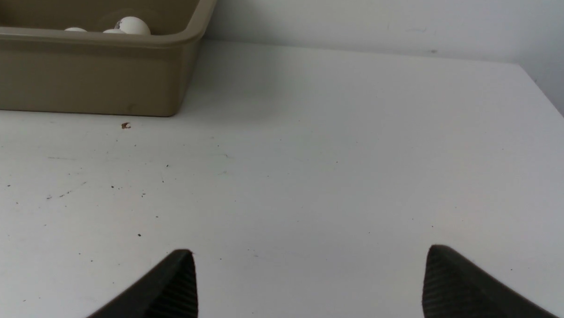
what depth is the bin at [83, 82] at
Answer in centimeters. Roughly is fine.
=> It's about 38 centimeters away.
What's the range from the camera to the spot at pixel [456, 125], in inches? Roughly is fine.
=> 17 inches or so.
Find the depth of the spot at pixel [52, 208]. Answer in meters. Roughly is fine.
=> That's 0.32 meters.
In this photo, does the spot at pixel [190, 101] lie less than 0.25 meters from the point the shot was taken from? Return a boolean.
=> false
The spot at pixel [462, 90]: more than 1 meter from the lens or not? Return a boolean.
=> false
